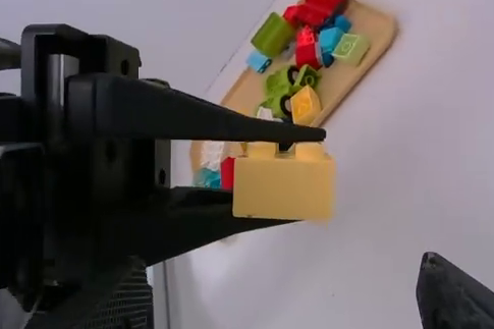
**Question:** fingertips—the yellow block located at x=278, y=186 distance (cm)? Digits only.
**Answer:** 4.0

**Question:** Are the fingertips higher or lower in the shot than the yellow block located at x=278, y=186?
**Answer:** lower

